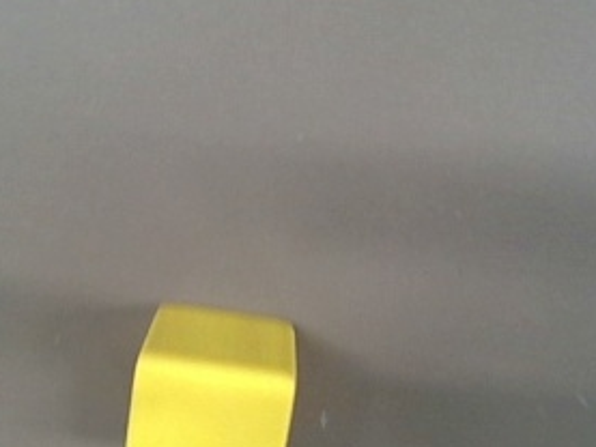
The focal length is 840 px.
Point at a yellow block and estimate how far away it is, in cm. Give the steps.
Location: (214, 383)
Edges: (131, 399), (289, 421)
Apparent span = sqrt((289 - 131)**2 + (421 - 399)**2) = 160 px
Actual span ~ 4.9 cm
Depth = focal length * actual span / apparent span = 840 * 4.9 / 160 = 25.7 cm
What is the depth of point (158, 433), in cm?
26.2
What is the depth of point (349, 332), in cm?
30.2
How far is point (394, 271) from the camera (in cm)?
29.6
